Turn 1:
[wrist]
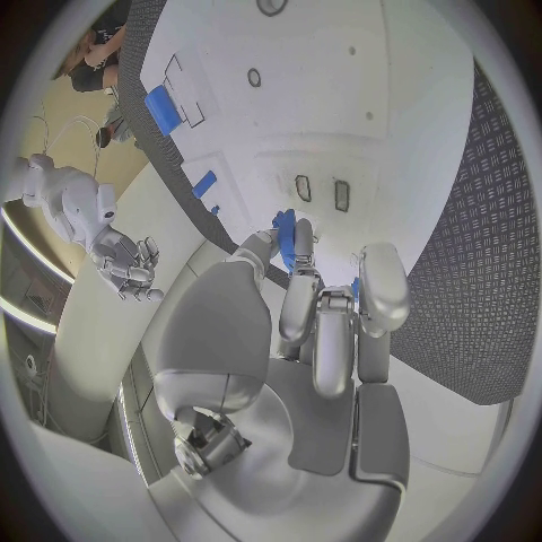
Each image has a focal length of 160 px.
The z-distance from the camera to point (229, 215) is 269 mm.
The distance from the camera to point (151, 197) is 942 mm.
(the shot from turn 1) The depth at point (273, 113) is 93 mm.
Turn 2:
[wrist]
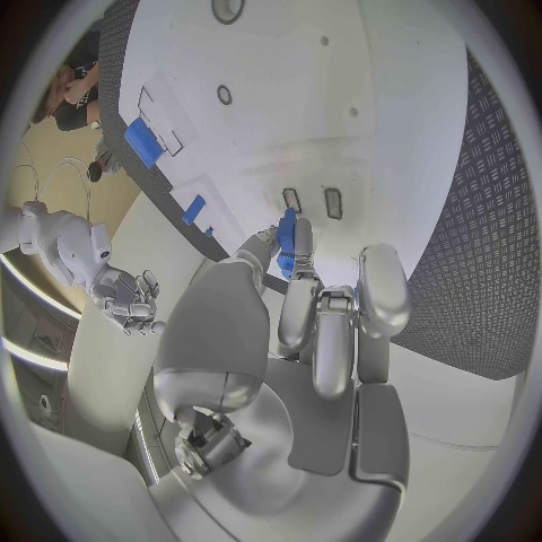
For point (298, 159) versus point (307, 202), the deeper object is point (307, 202).
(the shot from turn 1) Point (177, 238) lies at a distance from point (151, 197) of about 408 mm.
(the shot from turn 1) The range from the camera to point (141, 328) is 1094 mm.
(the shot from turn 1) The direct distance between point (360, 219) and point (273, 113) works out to 99 mm.
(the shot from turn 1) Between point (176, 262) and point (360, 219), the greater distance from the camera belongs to point (176, 262).
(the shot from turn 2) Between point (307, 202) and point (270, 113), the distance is 62 mm.
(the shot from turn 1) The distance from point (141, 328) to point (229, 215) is 1517 mm.
